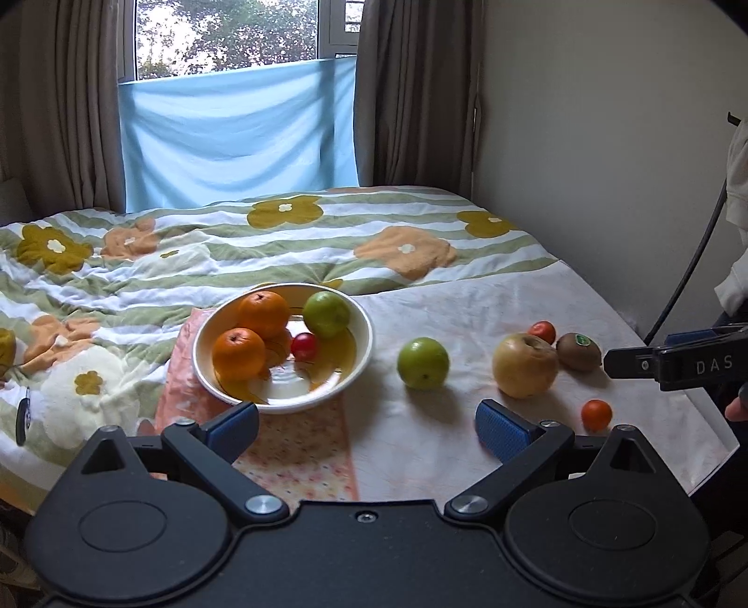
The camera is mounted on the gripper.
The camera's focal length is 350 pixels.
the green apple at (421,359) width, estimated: 5.2 centimeters
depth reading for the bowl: 34.1 centimeters
